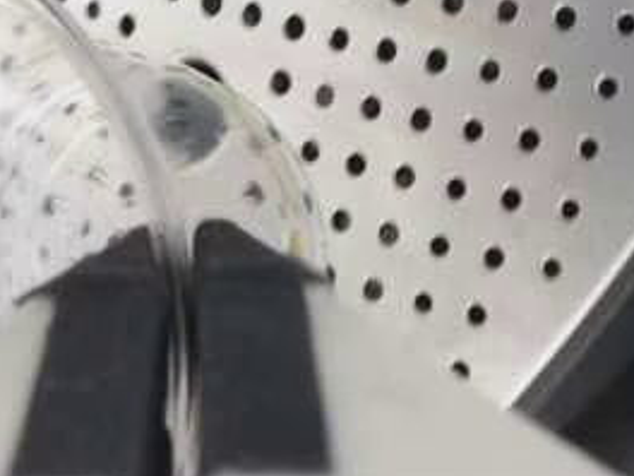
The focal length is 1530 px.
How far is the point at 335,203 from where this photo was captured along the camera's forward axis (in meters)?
0.237

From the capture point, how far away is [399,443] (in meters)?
0.076

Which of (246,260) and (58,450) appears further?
(246,260)

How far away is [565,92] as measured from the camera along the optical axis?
214mm

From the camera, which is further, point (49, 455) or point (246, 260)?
point (246, 260)

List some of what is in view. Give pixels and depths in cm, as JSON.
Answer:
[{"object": "tray", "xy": [503, 114], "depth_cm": 21.9}]

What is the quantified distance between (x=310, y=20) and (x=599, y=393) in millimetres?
71

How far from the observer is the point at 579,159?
213mm

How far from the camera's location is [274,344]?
9.1cm

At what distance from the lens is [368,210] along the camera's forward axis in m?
0.233

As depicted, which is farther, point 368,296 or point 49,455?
point 368,296

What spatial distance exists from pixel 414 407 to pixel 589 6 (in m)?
0.140

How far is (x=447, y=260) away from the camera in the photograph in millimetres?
225

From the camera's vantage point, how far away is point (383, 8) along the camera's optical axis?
0.231m

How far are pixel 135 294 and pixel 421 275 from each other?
13.0cm

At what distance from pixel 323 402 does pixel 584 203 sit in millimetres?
136

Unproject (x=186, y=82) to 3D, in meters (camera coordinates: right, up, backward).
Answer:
(-0.021, 0.025, -0.247)

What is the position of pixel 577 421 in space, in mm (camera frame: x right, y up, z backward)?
(41, -29, -248)
